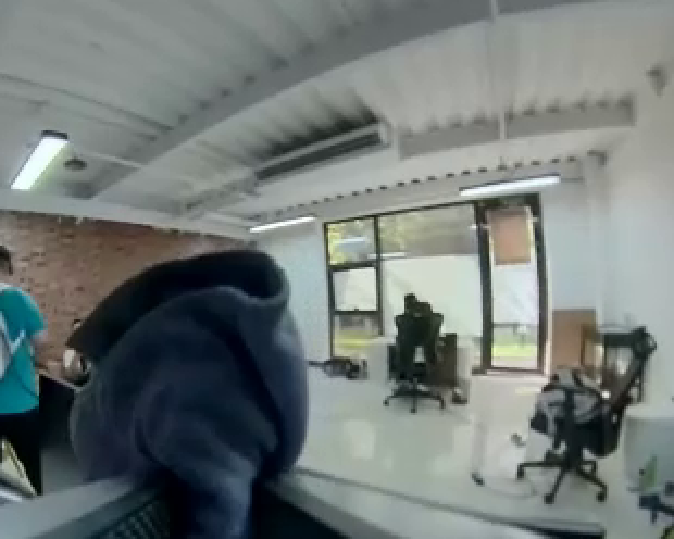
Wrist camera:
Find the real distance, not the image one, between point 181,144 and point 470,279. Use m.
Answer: 4.08 meters
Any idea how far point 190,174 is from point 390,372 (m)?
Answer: 3.29 meters
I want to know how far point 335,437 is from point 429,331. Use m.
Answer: 1.39 meters
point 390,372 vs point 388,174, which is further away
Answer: point 388,174
